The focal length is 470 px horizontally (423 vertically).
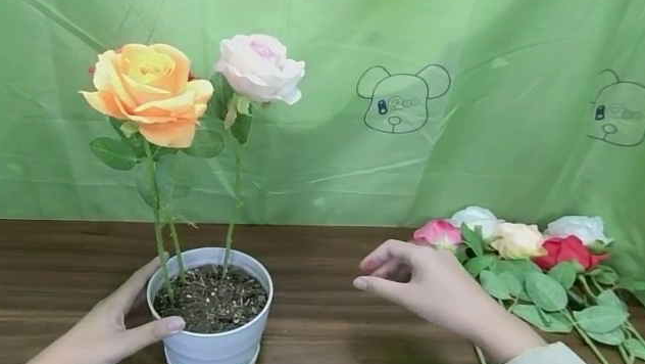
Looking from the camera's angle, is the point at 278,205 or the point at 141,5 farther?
the point at 278,205

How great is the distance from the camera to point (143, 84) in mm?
300

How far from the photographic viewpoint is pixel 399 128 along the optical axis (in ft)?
2.254

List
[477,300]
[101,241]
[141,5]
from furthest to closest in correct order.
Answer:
[101,241] → [141,5] → [477,300]

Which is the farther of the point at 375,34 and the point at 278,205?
the point at 278,205

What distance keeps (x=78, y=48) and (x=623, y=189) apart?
2.496ft

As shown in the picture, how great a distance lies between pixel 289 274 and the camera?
2.180 feet

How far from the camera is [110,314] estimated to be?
43.4cm

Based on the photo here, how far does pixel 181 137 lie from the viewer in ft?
1.095

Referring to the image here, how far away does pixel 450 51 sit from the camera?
625 millimetres

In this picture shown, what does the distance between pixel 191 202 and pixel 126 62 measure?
46.6 cm

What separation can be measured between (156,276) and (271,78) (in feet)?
0.867

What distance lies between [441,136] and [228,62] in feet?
1.307

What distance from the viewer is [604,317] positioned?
65.8 cm

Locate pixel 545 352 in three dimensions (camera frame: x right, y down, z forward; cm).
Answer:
(17.1, 14.6, 41.6)

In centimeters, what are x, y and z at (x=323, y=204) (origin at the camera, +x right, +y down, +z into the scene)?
(-0.1, 3.9, 76.0)

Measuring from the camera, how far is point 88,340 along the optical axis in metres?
0.409

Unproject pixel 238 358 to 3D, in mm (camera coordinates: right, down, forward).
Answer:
(-86, 200, 491)

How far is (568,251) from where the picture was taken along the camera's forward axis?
0.729 m

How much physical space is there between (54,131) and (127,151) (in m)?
0.300

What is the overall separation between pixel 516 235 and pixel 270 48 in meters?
0.521

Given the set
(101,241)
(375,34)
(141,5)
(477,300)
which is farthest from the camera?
(101,241)
